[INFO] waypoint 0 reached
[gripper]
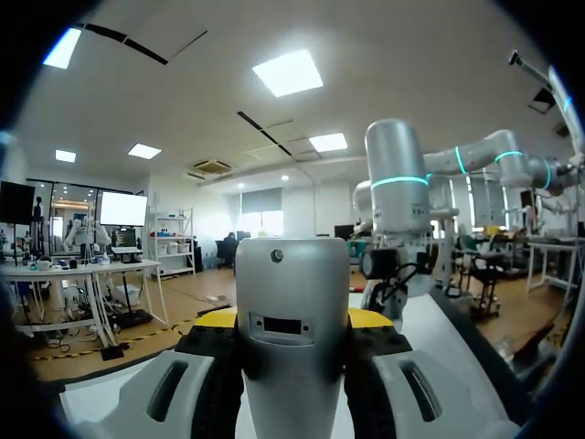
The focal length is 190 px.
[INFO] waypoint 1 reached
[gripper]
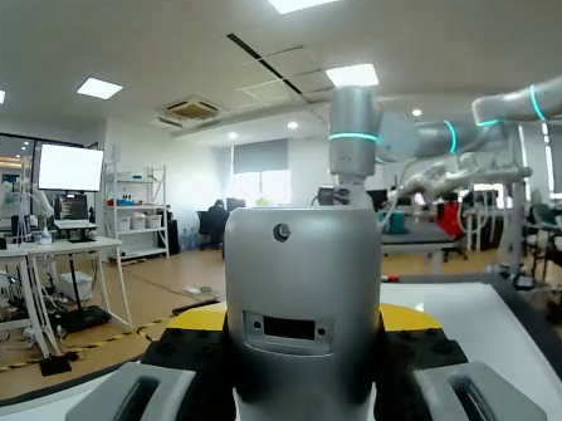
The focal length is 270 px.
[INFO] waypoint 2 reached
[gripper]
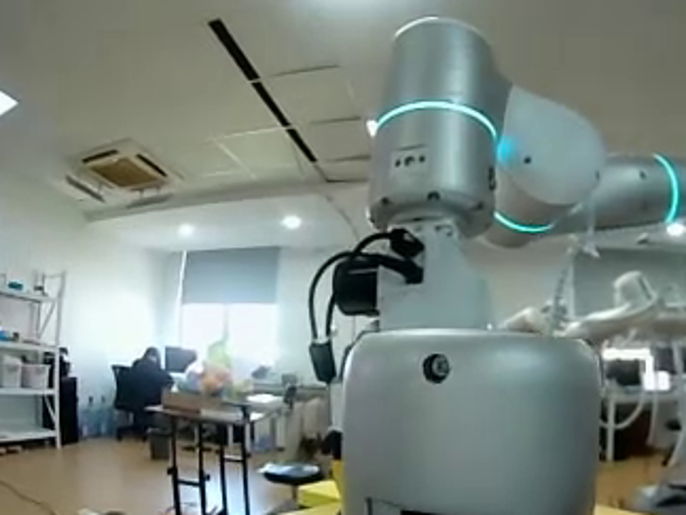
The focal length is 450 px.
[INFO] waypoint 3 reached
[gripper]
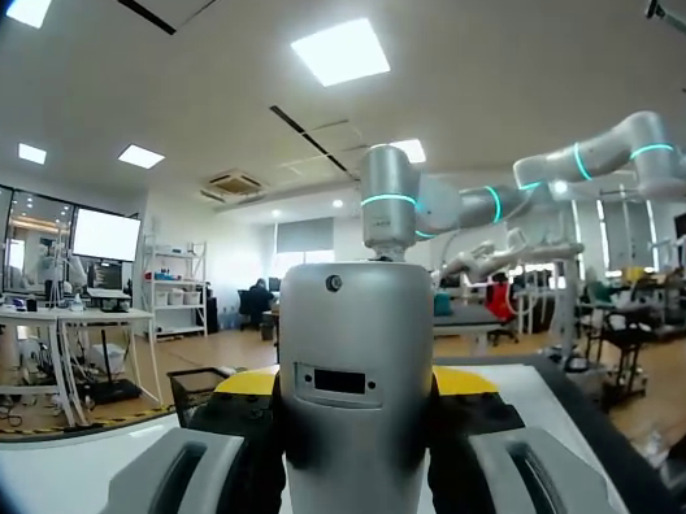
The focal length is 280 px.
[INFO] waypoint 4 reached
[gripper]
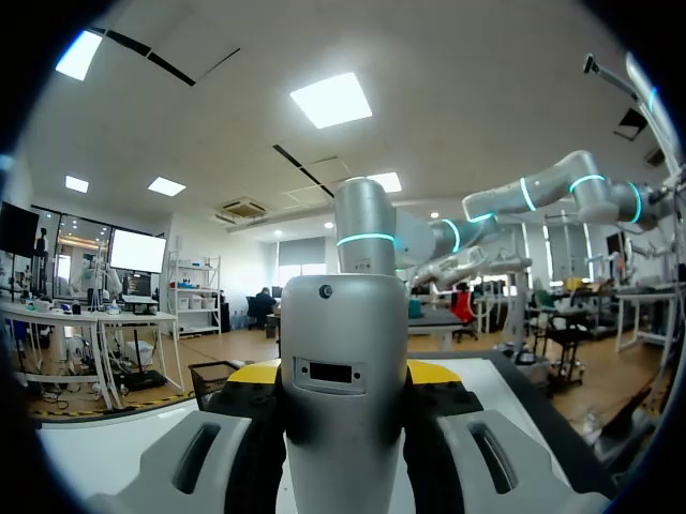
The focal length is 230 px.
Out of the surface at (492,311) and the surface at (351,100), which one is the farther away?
The surface at (492,311) lies farther out.
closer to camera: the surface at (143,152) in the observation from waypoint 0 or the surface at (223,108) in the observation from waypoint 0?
The surface at (223,108) in the observation from waypoint 0.
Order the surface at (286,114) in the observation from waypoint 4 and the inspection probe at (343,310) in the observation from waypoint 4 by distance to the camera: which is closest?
The inspection probe at (343,310) in the observation from waypoint 4, by the look of it.
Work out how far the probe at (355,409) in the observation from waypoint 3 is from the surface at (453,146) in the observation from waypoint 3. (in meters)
approx 3.54 meters
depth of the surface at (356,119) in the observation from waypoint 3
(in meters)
Roughly 2.60 meters.
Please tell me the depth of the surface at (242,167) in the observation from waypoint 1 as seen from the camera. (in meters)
Somewhere near 5.78 meters.
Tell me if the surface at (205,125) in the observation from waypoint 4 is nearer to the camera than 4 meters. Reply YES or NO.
YES
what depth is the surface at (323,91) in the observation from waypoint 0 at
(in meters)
1.88 meters or so.
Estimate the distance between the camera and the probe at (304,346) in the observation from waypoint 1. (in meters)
That's 0.08 meters.
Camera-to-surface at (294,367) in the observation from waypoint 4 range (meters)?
It's about 0.08 meters away.
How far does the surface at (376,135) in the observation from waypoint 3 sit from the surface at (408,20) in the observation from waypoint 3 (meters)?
They're about 1.63 meters apart.
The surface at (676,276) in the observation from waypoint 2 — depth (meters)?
Close to 3.91 meters.
